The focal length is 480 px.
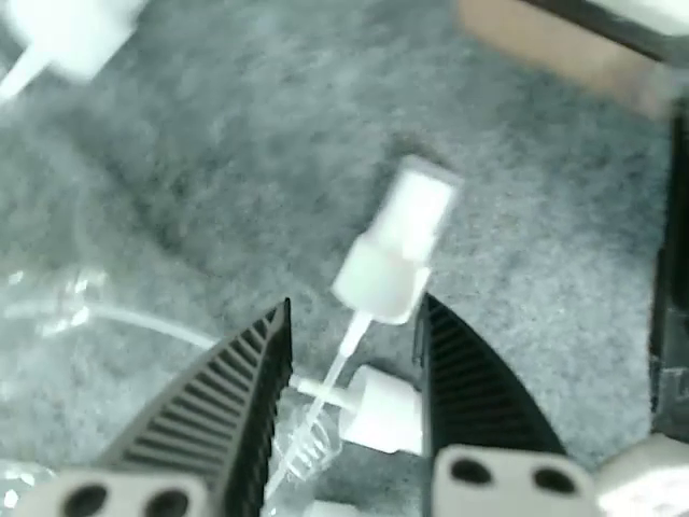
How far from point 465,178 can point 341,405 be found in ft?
0.271

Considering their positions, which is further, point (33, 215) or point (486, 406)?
point (33, 215)

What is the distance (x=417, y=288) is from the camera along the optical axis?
142 mm

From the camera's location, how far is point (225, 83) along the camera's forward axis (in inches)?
5.05

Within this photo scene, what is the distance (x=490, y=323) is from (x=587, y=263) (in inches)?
1.29

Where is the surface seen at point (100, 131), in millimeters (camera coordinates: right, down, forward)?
(-68, -37, 136)

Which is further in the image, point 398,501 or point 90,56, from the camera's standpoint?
point 398,501

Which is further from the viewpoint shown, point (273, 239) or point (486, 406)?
point (273, 239)

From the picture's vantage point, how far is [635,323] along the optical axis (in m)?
0.147

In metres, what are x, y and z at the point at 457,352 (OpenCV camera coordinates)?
(0.025, 0.020, 0.108)

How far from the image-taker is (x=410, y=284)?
0.140 meters

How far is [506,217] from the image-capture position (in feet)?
0.451

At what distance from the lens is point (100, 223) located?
5.80 inches

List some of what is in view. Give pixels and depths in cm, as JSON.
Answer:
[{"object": "thin dip tube", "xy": [328, 377], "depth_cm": 16.2}]

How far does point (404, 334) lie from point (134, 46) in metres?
0.111

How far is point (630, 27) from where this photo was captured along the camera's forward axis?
0.117 metres

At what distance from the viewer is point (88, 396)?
6.82 inches

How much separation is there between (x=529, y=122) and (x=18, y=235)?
15.4 cm
